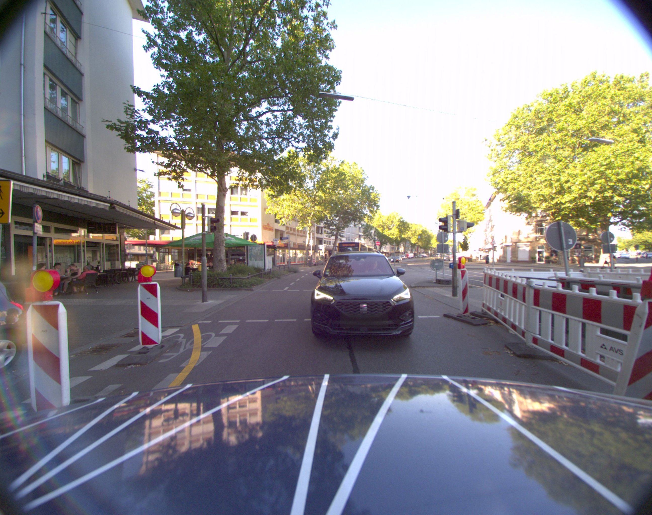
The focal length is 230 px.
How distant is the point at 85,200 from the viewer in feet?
25.3

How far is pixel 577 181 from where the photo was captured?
895 inches

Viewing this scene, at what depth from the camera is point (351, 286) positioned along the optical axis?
458 centimetres

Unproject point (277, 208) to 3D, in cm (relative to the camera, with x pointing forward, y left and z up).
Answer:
(3212, 698, 730)

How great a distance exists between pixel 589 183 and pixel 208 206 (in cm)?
4267

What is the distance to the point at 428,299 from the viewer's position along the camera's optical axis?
27.2ft

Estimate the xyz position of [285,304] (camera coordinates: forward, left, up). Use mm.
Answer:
(8075, 1489, -1554)

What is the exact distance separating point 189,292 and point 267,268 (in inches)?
351

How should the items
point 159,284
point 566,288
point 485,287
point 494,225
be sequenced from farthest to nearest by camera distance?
point 494,225, point 159,284, point 485,287, point 566,288

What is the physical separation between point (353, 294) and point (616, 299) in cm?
373

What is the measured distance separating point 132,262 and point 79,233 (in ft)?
74.3

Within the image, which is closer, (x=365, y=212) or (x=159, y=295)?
(x=159, y=295)

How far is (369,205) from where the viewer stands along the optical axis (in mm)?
42323

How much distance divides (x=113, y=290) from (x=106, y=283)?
960 millimetres

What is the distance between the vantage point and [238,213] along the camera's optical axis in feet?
105

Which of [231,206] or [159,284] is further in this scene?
[231,206]

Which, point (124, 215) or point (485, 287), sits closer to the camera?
point (485, 287)

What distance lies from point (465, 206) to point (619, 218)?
22.2 metres

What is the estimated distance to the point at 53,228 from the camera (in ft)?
32.8

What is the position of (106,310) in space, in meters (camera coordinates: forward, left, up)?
(7.22, 6.98, -1.59)

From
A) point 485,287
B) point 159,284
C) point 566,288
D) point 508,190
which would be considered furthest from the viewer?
point 508,190

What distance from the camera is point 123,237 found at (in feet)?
52.0

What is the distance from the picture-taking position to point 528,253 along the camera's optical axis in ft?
132
